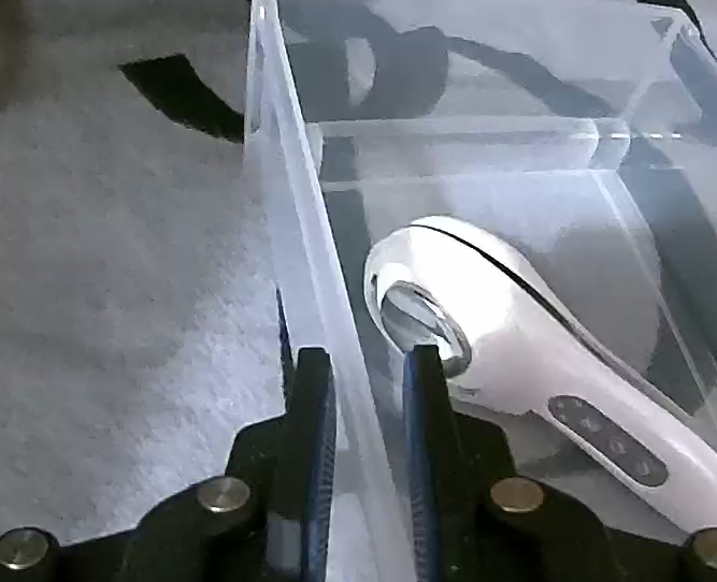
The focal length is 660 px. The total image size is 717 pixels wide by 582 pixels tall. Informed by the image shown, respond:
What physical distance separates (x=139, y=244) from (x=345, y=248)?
0.224 ft

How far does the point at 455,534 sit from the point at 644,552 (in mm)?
24

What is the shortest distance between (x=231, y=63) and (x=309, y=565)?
226 mm

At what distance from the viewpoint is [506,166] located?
0.822 ft

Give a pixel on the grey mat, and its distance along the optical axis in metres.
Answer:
[28, 259], 0.197 metres

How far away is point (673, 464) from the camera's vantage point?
15.9 cm

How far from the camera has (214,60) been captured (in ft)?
0.83

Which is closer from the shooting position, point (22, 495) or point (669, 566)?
point (669, 566)

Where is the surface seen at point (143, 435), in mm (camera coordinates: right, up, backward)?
(-59, -41, -175)

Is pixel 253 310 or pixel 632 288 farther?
pixel 632 288

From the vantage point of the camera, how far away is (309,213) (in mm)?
134

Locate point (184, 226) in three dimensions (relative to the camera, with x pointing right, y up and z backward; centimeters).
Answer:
(-5.8, 2.1, -21.4)

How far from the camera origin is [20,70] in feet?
0.75

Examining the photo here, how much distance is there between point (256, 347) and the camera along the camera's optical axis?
196 millimetres

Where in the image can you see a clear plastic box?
(307, 194)

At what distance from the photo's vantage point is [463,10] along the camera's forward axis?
0.630ft

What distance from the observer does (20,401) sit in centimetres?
17.2

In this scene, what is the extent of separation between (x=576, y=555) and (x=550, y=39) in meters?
0.18

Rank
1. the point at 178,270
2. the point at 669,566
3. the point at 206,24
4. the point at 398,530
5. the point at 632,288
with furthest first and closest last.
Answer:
the point at 206,24 → the point at 632,288 → the point at 178,270 → the point at 398,530 → the point at 669,566
